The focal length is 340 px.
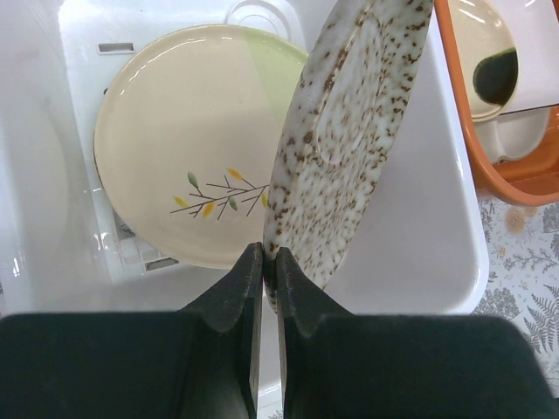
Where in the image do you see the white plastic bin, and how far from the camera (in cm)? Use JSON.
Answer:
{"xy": [436, 244], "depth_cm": 25.8}

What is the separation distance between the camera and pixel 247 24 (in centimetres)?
34.4

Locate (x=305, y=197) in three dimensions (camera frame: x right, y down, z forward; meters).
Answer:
(0.014, -0.006, 0.147)

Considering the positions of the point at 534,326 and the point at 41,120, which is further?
the point at 534,326

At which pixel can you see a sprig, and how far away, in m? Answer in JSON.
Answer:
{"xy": [208, 209], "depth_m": 0.264}

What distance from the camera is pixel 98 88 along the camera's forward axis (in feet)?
0.969

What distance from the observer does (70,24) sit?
28.9cm

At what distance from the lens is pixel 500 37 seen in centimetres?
36.0

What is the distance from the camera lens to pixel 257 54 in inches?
11.52

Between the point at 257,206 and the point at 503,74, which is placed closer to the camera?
the point at 257,206

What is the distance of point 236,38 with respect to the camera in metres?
0.291

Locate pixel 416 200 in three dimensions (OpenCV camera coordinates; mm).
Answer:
(112, -10, 267)

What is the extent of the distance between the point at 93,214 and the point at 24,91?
117mm

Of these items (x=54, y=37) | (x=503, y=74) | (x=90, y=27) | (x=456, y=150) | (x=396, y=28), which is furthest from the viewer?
(x=503, y=74)

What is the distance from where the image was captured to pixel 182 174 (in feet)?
0.870

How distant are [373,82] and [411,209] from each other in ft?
0.467

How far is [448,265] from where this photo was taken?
0.821 ft

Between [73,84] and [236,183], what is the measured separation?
0.165 metres

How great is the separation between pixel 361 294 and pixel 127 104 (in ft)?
0.807
